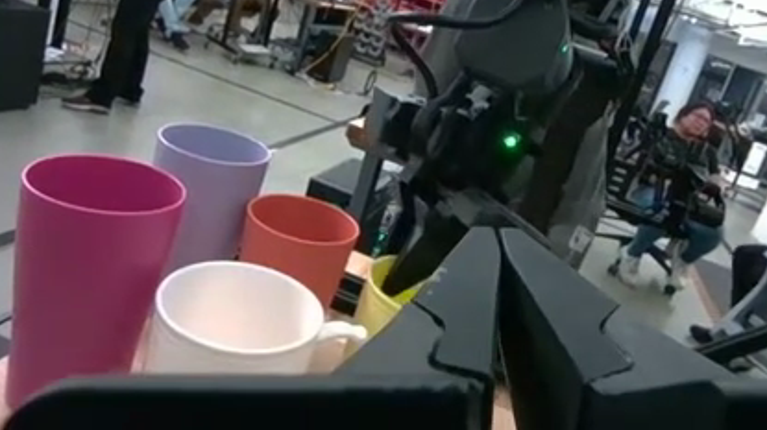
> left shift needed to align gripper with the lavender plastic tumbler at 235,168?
Yep
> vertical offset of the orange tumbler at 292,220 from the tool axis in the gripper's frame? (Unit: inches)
Down by 5.5 in
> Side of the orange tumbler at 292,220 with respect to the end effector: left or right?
Left
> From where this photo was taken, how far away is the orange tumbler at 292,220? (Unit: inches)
17.3 in
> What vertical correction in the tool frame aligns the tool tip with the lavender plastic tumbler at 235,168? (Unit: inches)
Down by 3.5 in
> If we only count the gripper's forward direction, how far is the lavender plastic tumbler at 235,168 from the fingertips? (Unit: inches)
10.8 in
